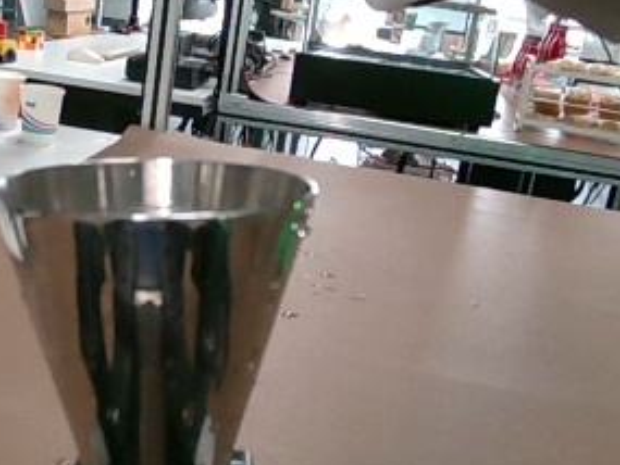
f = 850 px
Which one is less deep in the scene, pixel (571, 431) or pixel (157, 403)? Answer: pixel (157, 403)
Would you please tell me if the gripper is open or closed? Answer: It can't be determined from this view.
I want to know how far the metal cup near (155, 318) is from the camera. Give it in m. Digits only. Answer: 0.106
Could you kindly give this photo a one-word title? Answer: Workshop
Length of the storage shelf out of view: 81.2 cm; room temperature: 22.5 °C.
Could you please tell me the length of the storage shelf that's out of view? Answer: 81.2 cm
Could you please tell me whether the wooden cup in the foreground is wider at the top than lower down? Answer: Yes, but it's shiny metal, not wood.
